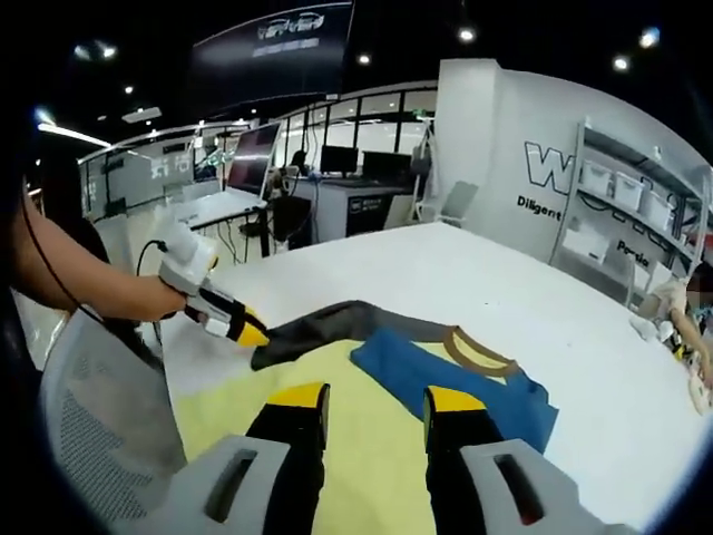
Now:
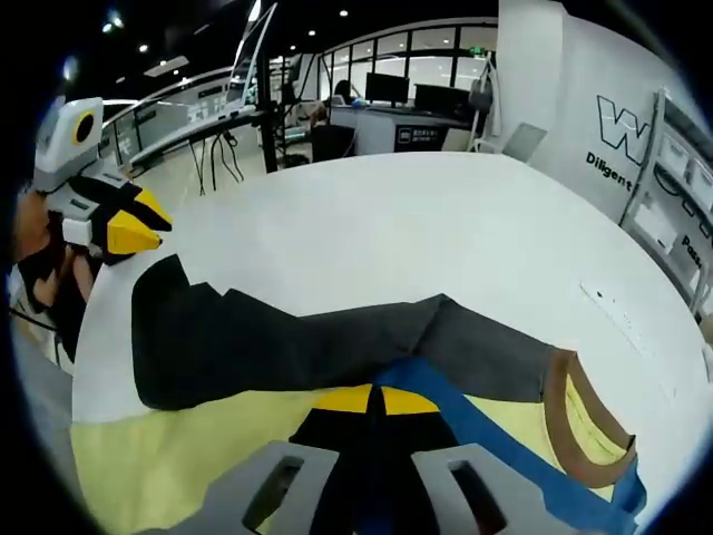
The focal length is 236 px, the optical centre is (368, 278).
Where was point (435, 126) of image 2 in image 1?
[381, 194]
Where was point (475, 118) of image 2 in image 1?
[416, 183]
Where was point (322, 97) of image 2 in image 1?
[277, 163]
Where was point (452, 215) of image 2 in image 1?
[395, 277]
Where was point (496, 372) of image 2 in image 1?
[418, 333]
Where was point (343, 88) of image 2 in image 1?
[299, 158]
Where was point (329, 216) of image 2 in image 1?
[332, 282]
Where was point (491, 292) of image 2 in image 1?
[415, 309]
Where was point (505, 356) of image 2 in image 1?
[422, 328]
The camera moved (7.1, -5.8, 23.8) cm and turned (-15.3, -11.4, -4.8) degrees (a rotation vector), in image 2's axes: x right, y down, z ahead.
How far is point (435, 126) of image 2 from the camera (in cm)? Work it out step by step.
Same point in image 1: (381, 194)
Lens distortion: too large to triangulate
Depth ≈ 173.0 cm
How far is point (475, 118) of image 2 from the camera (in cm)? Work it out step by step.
Same point in image 1: (416, 183)
Lens distortion: too large to triangulate
Depth ≈ 174.1 cm
